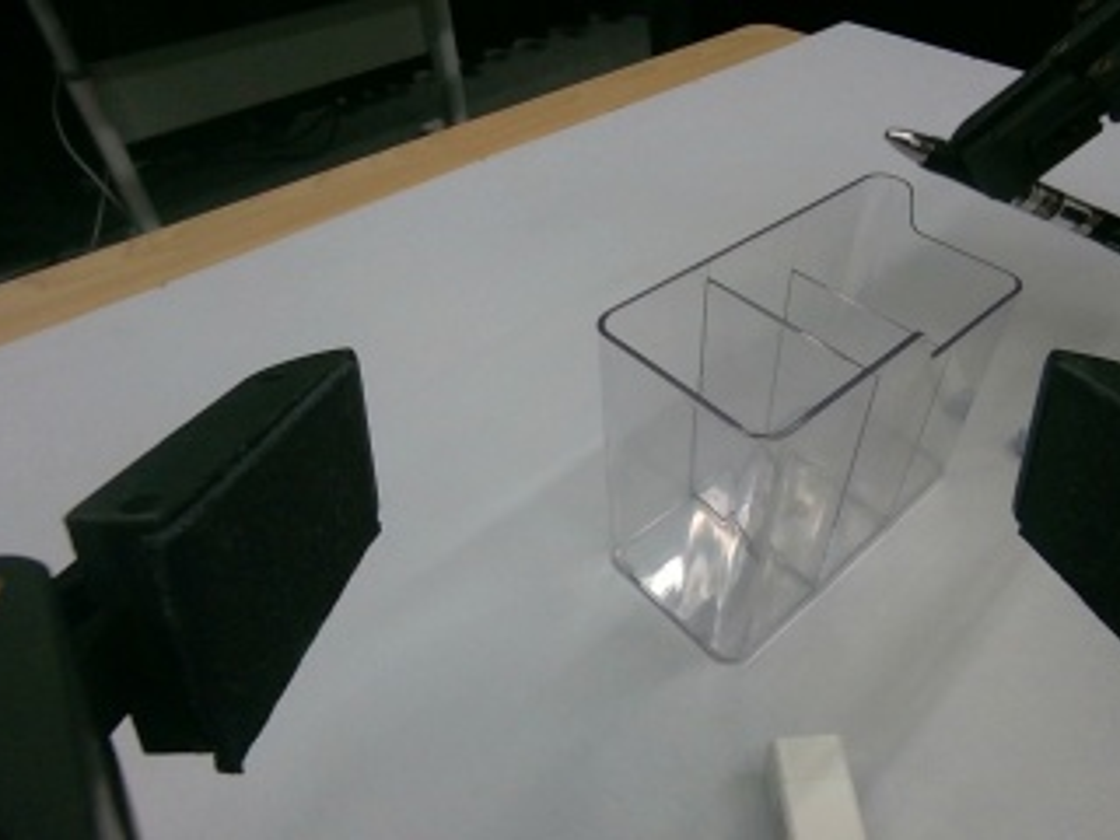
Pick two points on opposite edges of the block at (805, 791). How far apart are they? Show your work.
True size ≈ 1.9 cm
Edges: (780, 796), (852, 782)
Size in pixels = √((852 - 780)² + (796 - 782)²) = 73 px
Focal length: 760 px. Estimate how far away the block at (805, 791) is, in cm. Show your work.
Depth = focal length · true size / size in pixels = 760 · 1.9 / 73 = 19.8 cm
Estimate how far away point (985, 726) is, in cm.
22.1
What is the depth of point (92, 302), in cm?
40.6
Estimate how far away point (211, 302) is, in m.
0.374
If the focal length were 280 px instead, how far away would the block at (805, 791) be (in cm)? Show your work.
Depth = focal length · true size / size in pixels = 280 · 1.9 / 73 = 7.3 cm
